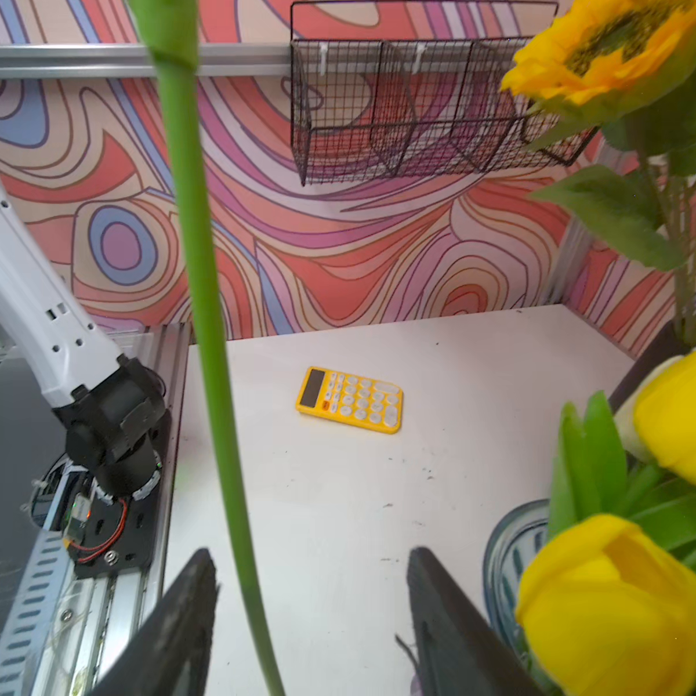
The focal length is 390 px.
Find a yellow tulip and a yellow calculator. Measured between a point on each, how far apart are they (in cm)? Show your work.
Yellow tulip: pixel (612, 602), depth ~ 8.2 cm
Yellow calculator: pixel (353, 399), depth ~ 53.9 cm
Gap in the image plane ~ 1.8 cm
Depth gap = 53.9 - 8.2 = 45.7 cm
Straight-line distance = sqrt(gap in the image plane**2 + depth gap**2) = sqrt(1.8**2 + 45.7**2) = 45.7 cm
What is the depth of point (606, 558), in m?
0.09
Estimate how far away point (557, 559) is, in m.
0.09
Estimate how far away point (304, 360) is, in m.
0.62
